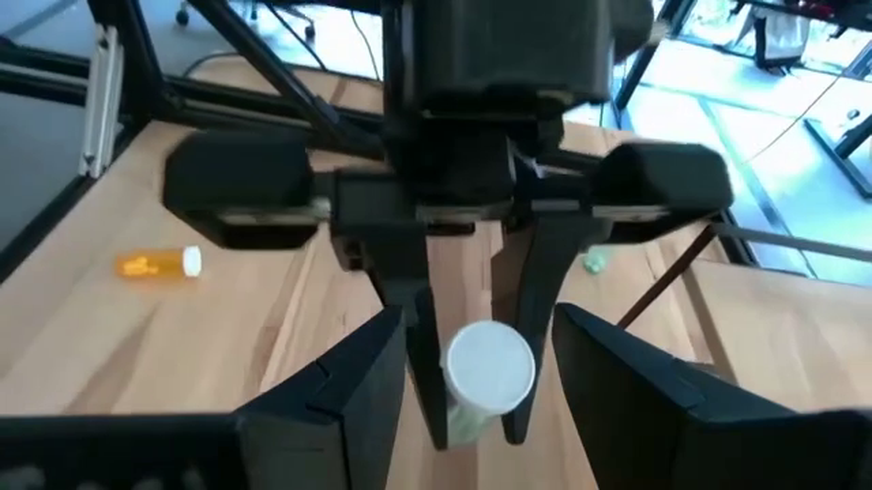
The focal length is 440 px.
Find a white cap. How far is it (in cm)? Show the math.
Position in the image: (488, 365)
Opposite edges: (449, 347), (530, 388)
Apparent size = √((530 − 449)² + (388 − 347)²) = 91 px
Real size ≈ 2.4 cm
Depth = focal length × real size / apparent size = 440 × 2.4 / 91 = 11.6 cm
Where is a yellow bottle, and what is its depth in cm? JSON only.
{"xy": [173, 263], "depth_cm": 38.4}
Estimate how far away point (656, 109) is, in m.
2.536
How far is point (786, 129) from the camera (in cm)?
271.3
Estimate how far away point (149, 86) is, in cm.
48.9
